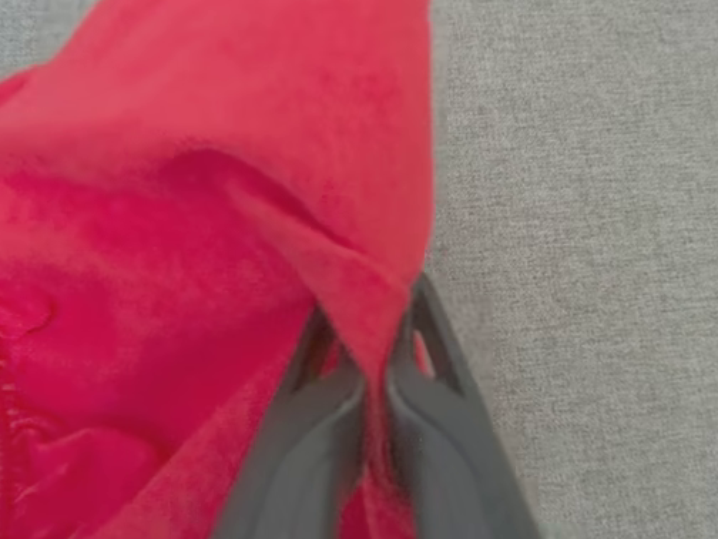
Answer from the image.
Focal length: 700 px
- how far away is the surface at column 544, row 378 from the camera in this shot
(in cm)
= 19.1
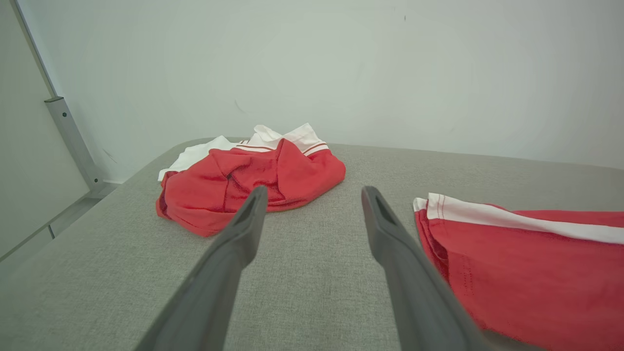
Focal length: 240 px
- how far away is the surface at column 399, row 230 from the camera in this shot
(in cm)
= 7.8
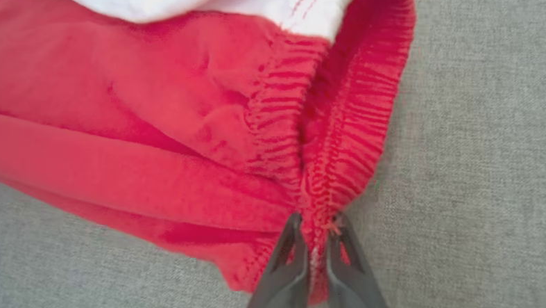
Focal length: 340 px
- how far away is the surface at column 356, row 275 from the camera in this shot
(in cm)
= 7.2
